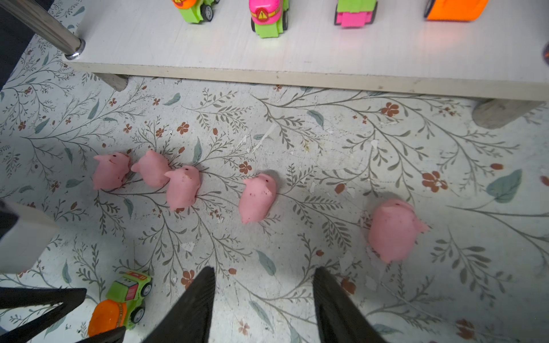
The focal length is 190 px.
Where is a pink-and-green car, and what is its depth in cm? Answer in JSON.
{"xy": [269, 11], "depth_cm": 14.8}
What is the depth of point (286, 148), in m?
0.213
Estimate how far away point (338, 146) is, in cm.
20.1
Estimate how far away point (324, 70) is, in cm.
15.3
